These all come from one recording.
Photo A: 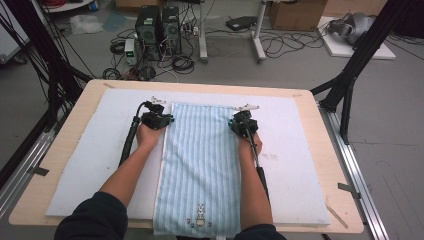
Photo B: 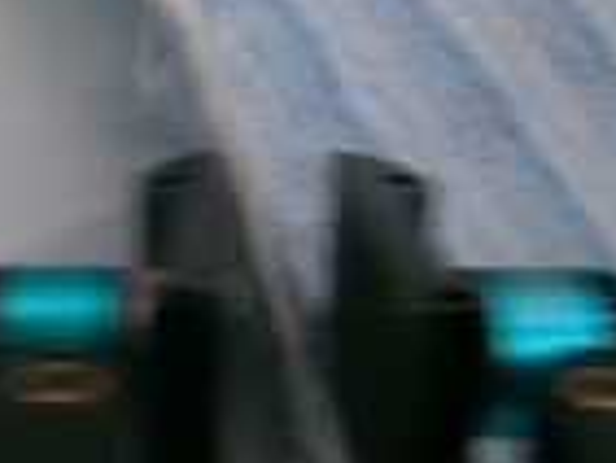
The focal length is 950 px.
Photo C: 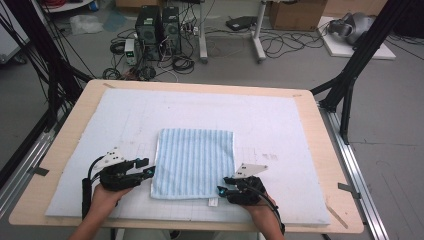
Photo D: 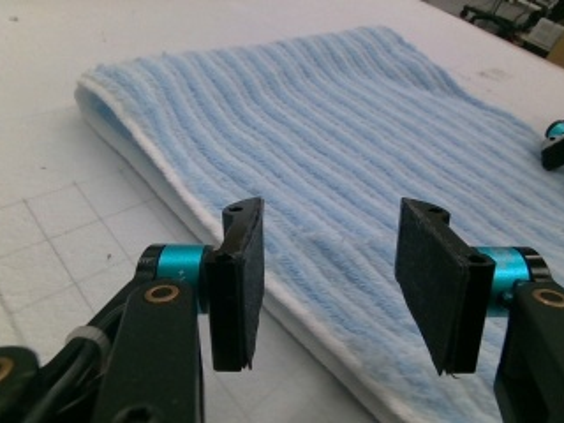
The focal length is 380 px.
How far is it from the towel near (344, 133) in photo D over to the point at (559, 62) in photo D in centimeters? 296.0
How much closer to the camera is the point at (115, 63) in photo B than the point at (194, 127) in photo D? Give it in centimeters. 8.6
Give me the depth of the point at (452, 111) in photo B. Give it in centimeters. 13.4
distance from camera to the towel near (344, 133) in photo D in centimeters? 24.2
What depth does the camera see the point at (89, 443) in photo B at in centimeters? 5.9
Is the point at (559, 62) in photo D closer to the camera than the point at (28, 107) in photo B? No
